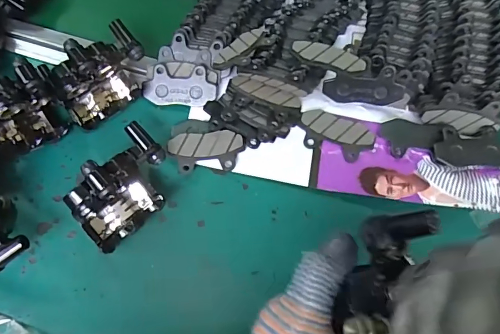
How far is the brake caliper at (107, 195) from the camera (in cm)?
34.8
